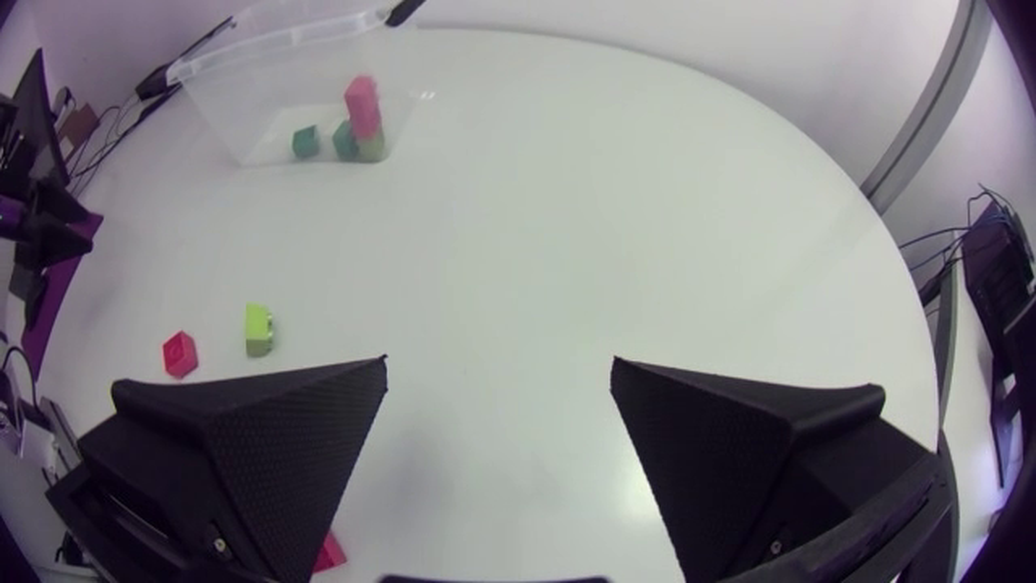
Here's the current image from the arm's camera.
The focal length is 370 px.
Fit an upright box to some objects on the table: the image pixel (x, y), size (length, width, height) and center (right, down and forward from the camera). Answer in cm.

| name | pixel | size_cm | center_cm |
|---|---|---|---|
| yellow-green block | [258, 319] | [3.7, 2.7, 3.5] | [-20.5, 3.8, 24.6] |

